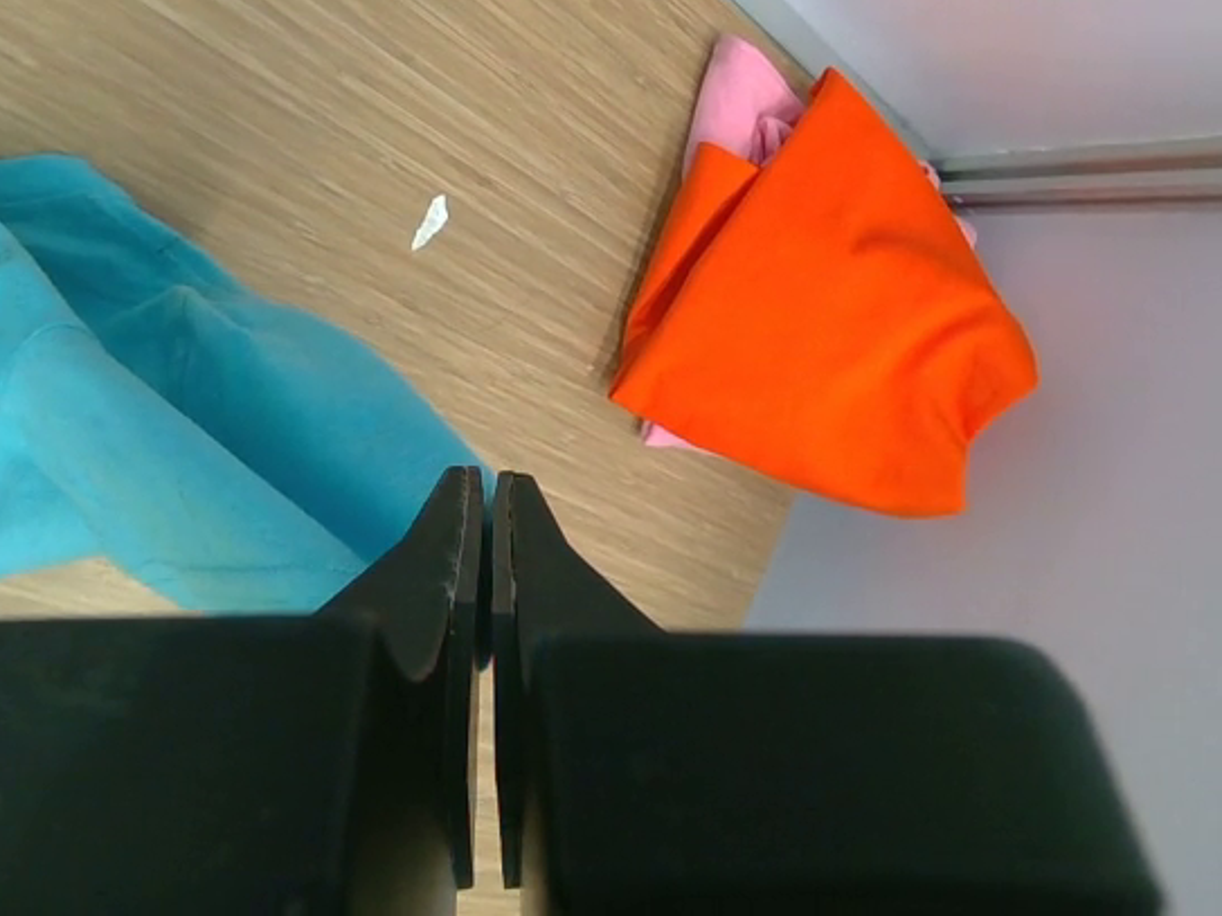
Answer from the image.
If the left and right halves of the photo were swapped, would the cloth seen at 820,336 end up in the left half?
yes
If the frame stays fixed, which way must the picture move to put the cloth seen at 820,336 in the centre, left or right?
left
